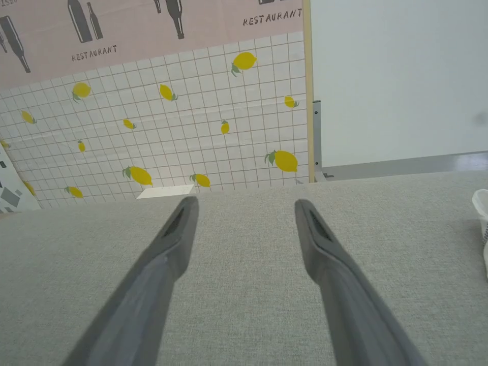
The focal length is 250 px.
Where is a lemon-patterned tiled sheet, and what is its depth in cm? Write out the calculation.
Position in the image: (188, 117)
Edges: (140, 60), (157, 186)
Size in pixels = √((157 - 140)² + (186 - 60)²) = 127 px
Real size ≈ 47.2 cm
Distance = focal length · real size / size in pixels = 250 · 47.2 / 127 = 92.9 cm
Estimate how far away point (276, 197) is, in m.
0.395
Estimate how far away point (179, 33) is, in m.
0.771
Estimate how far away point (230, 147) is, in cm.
92.2
